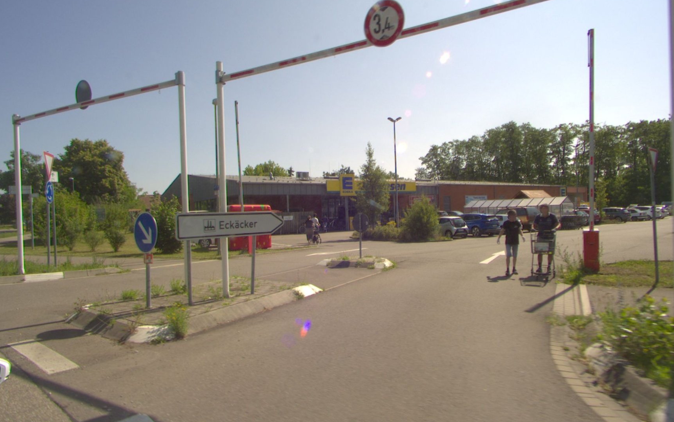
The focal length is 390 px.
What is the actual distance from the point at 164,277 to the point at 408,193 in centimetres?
3623

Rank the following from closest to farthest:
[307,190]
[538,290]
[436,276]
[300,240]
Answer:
[538,290]
[436,276]
[300,240]
[307,190]

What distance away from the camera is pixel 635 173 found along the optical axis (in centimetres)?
7721

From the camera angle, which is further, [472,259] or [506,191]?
[506,191]

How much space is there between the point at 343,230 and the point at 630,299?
33.2 meters

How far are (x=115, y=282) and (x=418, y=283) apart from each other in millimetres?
6979

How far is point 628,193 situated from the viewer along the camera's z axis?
7674 cm

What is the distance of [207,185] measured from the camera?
41815mm

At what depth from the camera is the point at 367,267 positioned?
445 inches

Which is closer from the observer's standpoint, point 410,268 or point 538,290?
point 538,290

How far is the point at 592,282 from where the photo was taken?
8.41 meters

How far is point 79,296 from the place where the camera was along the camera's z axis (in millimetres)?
7465

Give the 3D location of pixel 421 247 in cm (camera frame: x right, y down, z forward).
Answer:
(421, 176, 1904)

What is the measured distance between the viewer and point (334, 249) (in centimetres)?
1900

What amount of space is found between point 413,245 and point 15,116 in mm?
16910

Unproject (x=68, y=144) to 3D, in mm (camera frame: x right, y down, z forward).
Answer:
(-35057, -8381, 51879)

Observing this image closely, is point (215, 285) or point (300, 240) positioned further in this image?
point (300, 240)

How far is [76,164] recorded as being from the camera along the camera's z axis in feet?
166

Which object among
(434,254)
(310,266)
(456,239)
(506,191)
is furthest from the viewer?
(506,191)

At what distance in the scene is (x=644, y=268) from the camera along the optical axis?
10081mm

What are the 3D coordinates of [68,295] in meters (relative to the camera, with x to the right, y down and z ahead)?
(-5.15, 1.56, 7.61)

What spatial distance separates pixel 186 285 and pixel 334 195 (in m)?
35.4

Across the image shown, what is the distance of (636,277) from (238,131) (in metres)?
13.8
